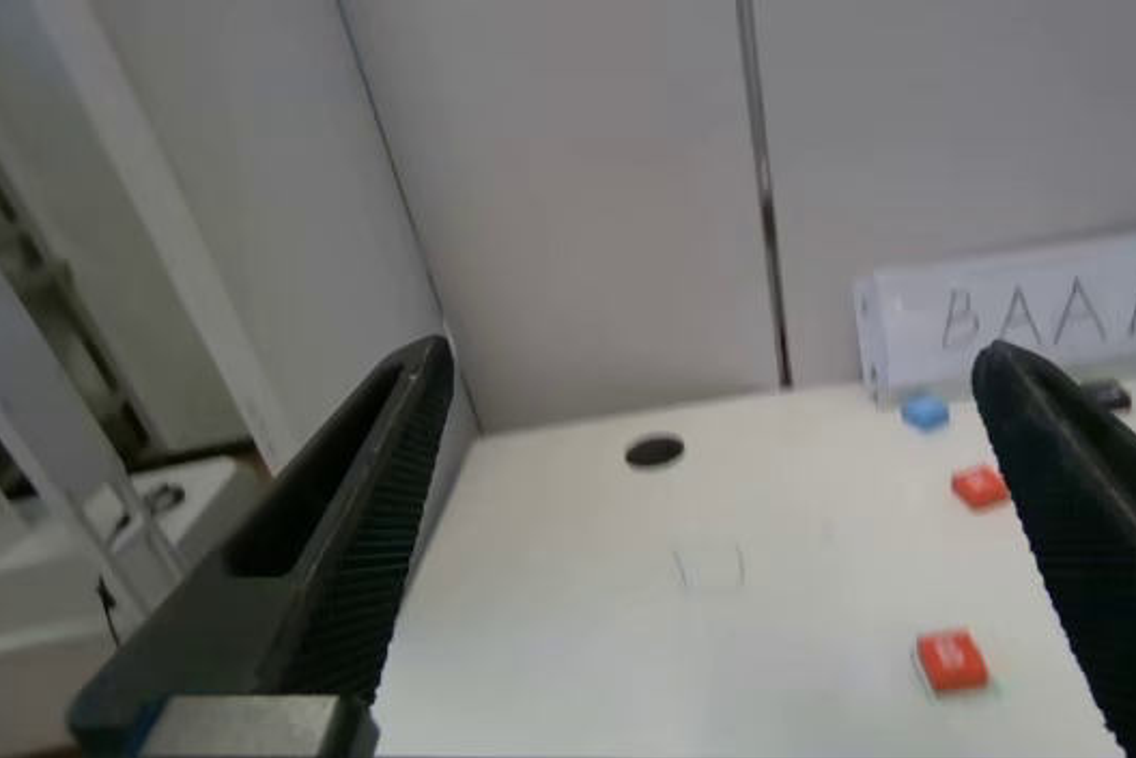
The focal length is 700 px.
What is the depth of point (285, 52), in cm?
50.2
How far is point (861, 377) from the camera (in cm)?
72.7
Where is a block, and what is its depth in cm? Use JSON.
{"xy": [947, 649], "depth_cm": 40.5}
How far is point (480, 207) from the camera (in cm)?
67.3
